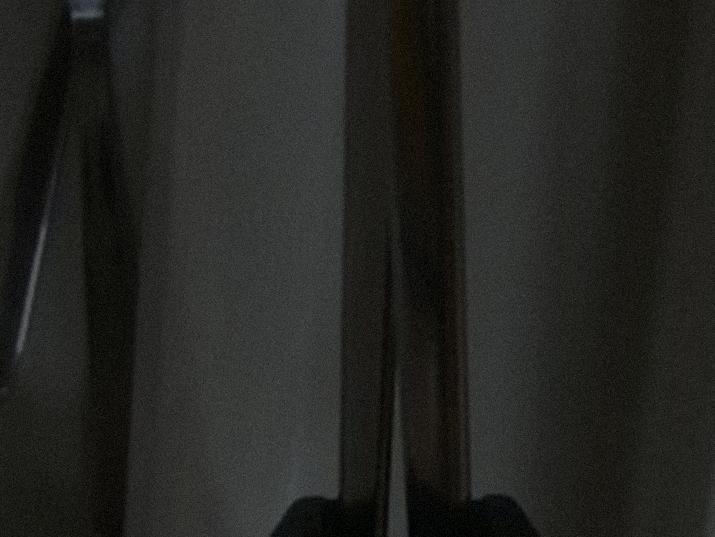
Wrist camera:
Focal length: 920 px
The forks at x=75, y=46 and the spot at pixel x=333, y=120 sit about six centimetres from each other.
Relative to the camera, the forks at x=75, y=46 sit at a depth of twenty-one centimetres.
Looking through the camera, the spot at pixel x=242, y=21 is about seventeen centimetres away.
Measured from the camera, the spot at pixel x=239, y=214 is eighteen centimetres away.
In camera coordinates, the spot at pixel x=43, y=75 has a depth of twenty-two centimetres.
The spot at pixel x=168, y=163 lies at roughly sixteen centimetres from the camera.
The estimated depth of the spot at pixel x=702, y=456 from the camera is fourteen centimetres.
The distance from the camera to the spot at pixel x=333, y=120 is twenty centimetres.
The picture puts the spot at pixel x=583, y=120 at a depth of eighteen centimetres.
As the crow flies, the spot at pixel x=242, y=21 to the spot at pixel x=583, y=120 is seven centimetres.
